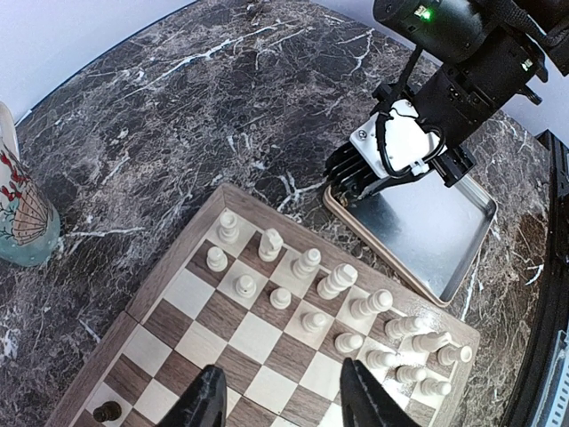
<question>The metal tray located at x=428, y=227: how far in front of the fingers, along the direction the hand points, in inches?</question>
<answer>8.2</answer>
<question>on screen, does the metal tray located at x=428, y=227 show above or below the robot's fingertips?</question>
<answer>Above.</answer>
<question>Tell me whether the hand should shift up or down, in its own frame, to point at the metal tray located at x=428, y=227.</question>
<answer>down</answer>
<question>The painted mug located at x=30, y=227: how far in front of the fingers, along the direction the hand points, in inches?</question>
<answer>4.6</answer>
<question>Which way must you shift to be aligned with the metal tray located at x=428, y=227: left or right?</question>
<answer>right</answer>
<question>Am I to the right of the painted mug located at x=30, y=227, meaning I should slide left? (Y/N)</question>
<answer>Y.</answer>
